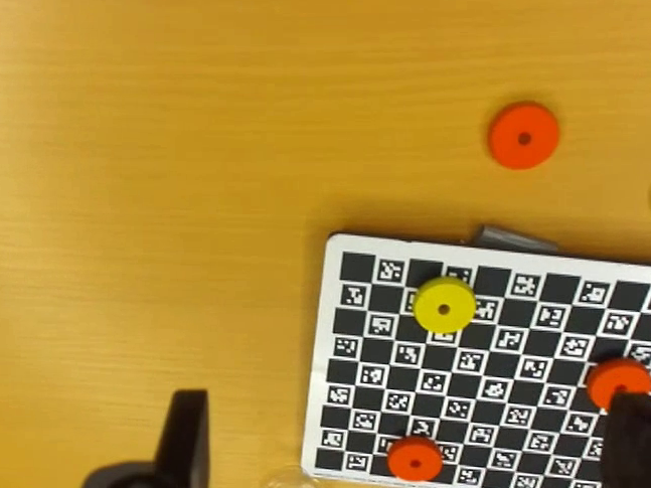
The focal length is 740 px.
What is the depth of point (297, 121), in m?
0.427
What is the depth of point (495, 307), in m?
0.451
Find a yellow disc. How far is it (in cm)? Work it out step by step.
Pixel: (443, 299)
Opposite edges: (413, 305), (475, 305)
Size in the image = 475 − 413 = 62 px
Actual size ≈ 3.7 cm
Depth = focal length × actual size / size in the image = 740 × 3.7 / 62 = 44.2 cm
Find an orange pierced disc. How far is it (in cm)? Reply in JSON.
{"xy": [622, 374], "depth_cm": 45.4}
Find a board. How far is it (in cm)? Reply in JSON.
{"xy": [479, 387], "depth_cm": 48.5}
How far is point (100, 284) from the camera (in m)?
0.494
